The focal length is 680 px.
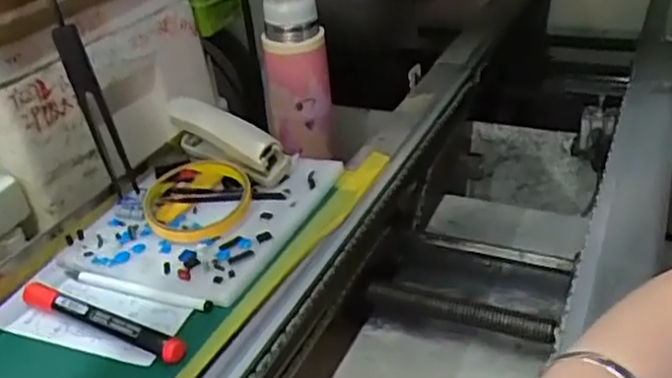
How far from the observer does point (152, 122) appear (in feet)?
2.162

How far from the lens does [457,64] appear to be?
0.778 m

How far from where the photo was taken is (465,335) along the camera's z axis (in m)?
0.571

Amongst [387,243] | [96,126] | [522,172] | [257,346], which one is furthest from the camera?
[522,172]

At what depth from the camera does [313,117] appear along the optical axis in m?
0.703

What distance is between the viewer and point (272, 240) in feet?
1.647

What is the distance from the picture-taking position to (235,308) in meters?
0.454

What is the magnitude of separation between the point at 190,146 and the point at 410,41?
0.471m

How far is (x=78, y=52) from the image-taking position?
0.517 metres

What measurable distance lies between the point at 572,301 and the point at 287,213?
21.6cm

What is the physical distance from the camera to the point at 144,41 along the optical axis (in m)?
0.646

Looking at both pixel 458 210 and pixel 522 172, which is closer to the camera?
pixel 458 210

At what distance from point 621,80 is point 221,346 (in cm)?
74.2

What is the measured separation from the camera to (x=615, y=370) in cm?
28.9

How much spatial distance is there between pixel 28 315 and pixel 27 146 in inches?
5.95

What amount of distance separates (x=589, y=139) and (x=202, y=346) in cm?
45.9

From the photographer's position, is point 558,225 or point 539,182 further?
point 539,182

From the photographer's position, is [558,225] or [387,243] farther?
[558,225]

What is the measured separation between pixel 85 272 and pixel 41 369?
0.282 feet

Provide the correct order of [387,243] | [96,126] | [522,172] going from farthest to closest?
[522,172]
[387,243]
[96,126]

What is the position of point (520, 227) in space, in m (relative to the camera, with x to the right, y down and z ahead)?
(0.182, 0.038, 0.673)

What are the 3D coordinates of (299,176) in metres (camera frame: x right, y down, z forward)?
(-0.031, -0.010, 0.568)

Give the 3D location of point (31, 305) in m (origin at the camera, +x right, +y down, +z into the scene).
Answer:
(-0.212, 0.081, 0.475)
